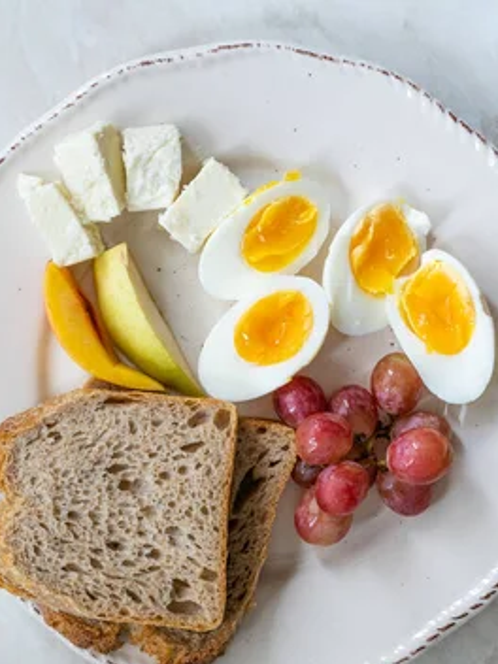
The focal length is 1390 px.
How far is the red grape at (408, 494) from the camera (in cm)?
54.0
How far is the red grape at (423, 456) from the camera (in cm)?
52.3
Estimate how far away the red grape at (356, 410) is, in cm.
54.7
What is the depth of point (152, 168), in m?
0.552
